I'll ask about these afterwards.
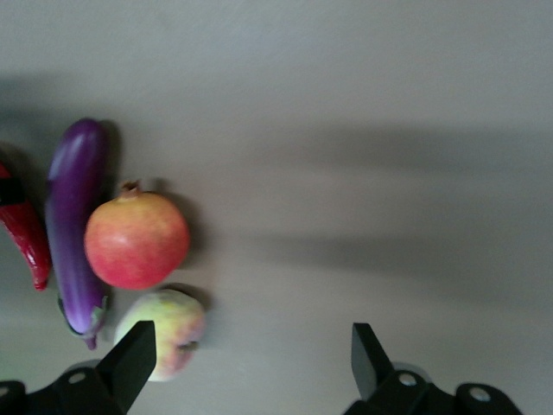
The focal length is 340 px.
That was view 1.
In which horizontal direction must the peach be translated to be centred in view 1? Right.
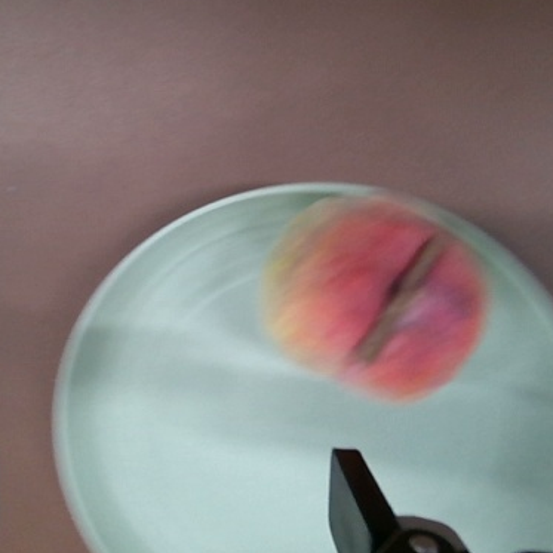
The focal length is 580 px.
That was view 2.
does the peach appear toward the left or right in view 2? Right.
